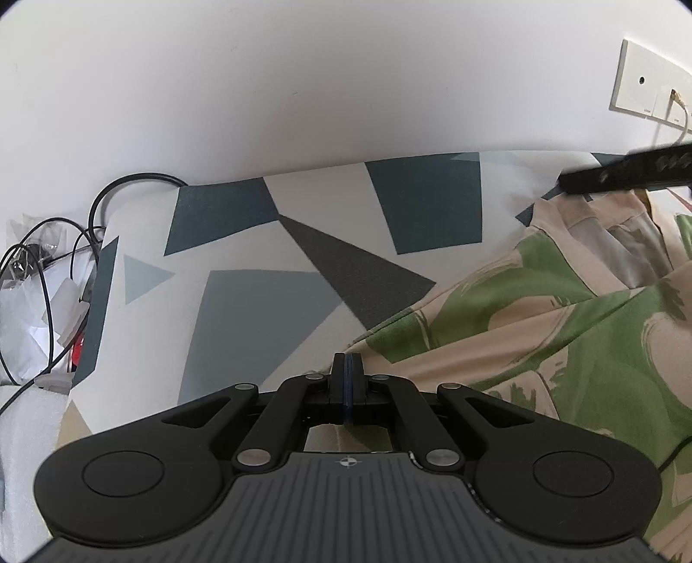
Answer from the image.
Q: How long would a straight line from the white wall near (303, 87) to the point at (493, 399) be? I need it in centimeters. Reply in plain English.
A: Between the white wall near (303, 87) and the point at (493, 399), the distance is 22 cm.
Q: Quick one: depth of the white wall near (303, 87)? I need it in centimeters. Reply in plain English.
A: Along the camera's viewing axis, the white wall near (303, 87) is 20 cm out.
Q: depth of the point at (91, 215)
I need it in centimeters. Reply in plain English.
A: Relative to the camera, the point at (91, 215) sits at a depth of 25 cm.
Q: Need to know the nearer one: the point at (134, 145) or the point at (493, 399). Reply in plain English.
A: Comparing the point at (134, 145) with the point at (493, 399), the nearer to the camera is the point at (493, 399).
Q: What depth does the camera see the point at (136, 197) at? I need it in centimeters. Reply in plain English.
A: The point at (136, 197) sits 25 cm from the camera.
